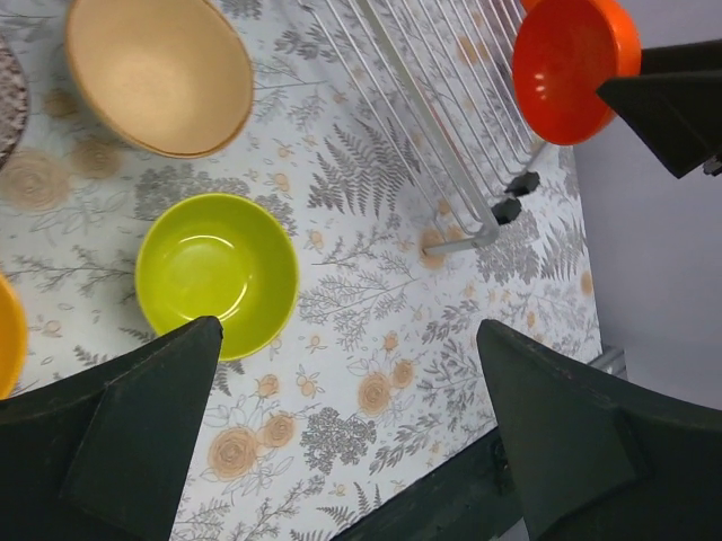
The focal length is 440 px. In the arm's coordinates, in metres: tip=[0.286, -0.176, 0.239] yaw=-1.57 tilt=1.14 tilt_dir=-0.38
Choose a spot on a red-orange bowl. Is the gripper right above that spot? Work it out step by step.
Red-orange bowl: at (575, 44)
Spot straight below the gripper: (161, 328)
Error right in the picture ≈ 0.222 m
Error up in the picture ≈ 0.209 m
Picture right, in the arm's axes = (cos(yaw), sin(yaw)) = (cos(-1.57), sin(-1.57)) = (0.001, -1.000)
Picture up, in the arm's axes = (-sin(yaw), cos(yaw)) = (1.000, 0.001)
Move = error right × picture right + error up × picture up = 0.222 × (0.001, -1.000) + 0.209 × (1.000, 0.001) = (0.209, -0.222) m
Goal = tip + move = (0.286, -0.176) + (0.209, -0.222) = (0.495, -0.398) m
Length of the move = √(0.209² + (-0.222)²) = 0.305 m
Lined up (within 0.02 m)? 0.305 ≥ 0.02, so no
